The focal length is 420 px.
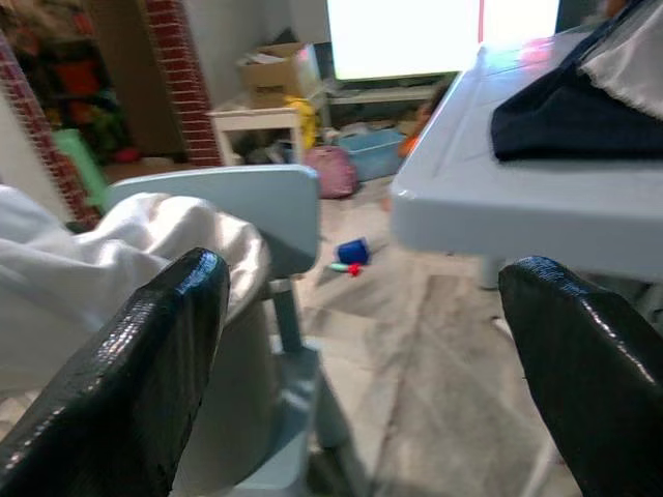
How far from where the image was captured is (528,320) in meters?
0.091

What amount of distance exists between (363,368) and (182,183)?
0.687 metres

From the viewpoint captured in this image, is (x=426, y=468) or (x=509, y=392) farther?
(x=509, y=392)

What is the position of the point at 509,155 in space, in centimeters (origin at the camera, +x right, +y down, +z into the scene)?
(11.8, -5.9, 27.7)

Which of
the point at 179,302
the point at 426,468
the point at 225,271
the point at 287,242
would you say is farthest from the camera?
the point at 426,468

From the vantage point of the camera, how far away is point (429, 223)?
0.855ft

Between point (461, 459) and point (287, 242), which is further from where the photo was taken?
point (461, 459)

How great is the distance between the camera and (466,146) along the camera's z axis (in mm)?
314

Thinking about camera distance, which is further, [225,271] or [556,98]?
[556,98]

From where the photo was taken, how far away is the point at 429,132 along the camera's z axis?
35.7cm

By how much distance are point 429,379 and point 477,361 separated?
13.7 cm

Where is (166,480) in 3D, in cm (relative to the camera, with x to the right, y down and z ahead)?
(-2.8, 4.0, 7.1)

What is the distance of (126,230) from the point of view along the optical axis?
503mm

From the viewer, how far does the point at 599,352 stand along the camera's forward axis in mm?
69

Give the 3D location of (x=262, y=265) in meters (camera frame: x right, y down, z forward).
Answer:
(-0.082, 0.025, 0.509)

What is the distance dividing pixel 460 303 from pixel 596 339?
1.259 metres

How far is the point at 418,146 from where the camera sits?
1.079ft

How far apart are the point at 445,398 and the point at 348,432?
24.7 cm

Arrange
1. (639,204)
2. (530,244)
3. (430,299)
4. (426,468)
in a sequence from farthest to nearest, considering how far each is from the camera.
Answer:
1. (430,299)
2. (426,468)
3. (530,244)
4. (639,204)

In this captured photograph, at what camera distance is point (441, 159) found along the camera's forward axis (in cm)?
29.9

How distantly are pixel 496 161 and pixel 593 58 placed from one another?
0.097 m

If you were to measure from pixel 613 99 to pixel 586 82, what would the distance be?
0.023 metres

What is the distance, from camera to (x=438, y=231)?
0.856ft
